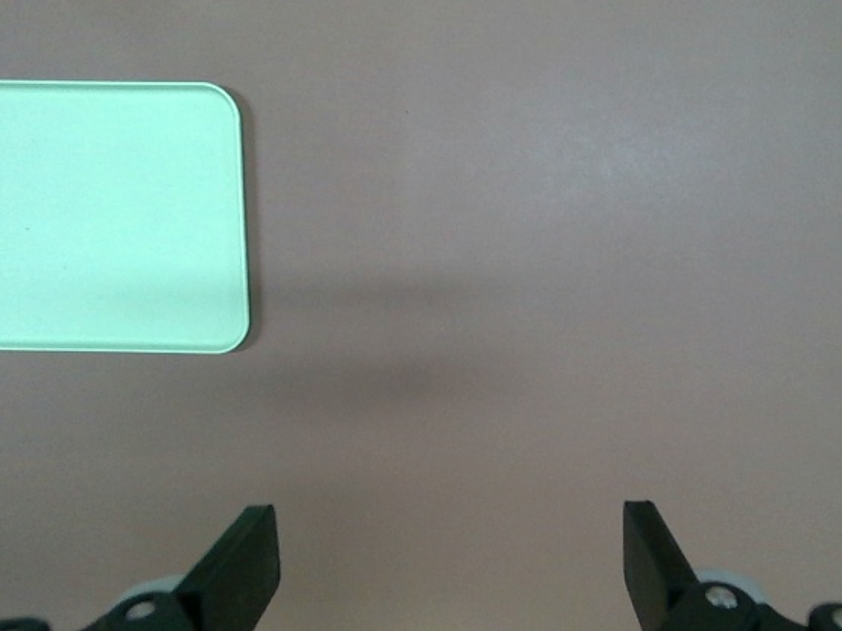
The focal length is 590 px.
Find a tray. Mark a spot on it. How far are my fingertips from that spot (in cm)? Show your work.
Where the fingertips would meet: pixel (451, 511), depth ~ 16.4 cm
Tray: pixel (123, 225), depth ~ 58.5 cm
Ahead = object depth - fingertip depth = 58.5 - 16.4 = 42.1 cm
Right of the fingertips ~ -35.7 cm
Down from the fingertips ~ -13.2 cm
Distance = sqrt(ahead**2 + right**2 + down**2) = sqrt(42.1**2 + (-35.7)**2 + (-13.2)**2) = 56.8 cm
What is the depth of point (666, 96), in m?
0.56
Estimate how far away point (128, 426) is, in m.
0.62
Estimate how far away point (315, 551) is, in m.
0.64
